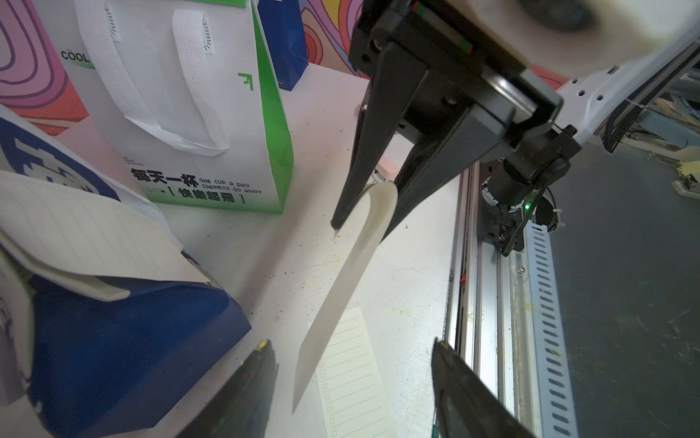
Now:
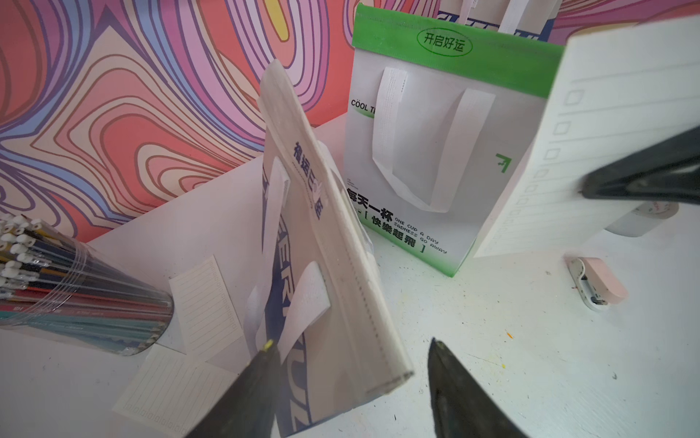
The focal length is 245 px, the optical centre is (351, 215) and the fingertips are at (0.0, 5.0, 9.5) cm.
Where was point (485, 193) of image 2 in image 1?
[251, 116]
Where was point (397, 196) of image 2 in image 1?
[179, 151]
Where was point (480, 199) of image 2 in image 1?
[251, 124]
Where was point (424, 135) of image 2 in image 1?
[167, 74]
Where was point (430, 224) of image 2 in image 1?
[230, 169]
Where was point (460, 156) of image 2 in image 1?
[204, 83]
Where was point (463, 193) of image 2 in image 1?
[234, 123]
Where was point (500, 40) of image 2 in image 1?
out of view
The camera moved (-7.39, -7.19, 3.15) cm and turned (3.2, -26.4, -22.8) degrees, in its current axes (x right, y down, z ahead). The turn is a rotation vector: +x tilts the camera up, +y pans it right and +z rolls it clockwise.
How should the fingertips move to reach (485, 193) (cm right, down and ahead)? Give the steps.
Same point in image 1: (251, 116)
Lens distortion: small
Corrected for the turn = (251, 116) rotated by (-3.2, 26.4, 22.8) degrees = (407, 128)
Parallax in x = 407 - 485 = -78 px
Pixels from centre = 407 - 351 = 56 px
Depth = (focal length × move right - pixels from centre × move ahead) / parallax = (245 × (-7.39) - 56 × 3.15) / (-78) = (-1810.55 - 176.4) / (-78) = -1986.95 / (-78) = 25.5 cm
Right of the camera ≈ 14.0 cm
Down from the camera ≈ -2.1 cm
Offset = (right, down, depth) - fingertips = (14.0, -2.1, 25.5) - (0.0, 5.0, 9.5) = (14.0, -7.1, 16.0) cm
Is that point where the fingertips would close? no
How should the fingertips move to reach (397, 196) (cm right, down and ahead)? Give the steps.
Same point in image 1: (179, 151)
Lens distortion: small
Corrected for the turn = (179, 151) rotated by (-3.2, 26.4, 22.8) degrees = (340, 143)
Parallax in x = 340 - 397 = -57 px
Pixels from centre = 340 - 351 = -11 px
Depth = (focal length × move right - pixels from centre × move ahead) / parallax = (245 × (-7.39) - (-11) × 3.15) / (-57) = (-1810.55 - (-34.65)) / (-57) = -1775.9 / (-57) = 31.2 cm
Right of the camera = (x - centre x) × depth / focal length = (397 - 351) × 31.2 / 245 = 5.9 cm
Down from the camera = (y - centre y) × depth / focal length = (196 - 215) × 31.2 / 245 = -2.4 cm
Offset = (right, down, depth) - fingertips = (5.9, -2.4, 31.2) - (0.0, 5.0, 9.5) = (5.9, -7.4, 21.7) cm
Is that point where the fingertips would close? no
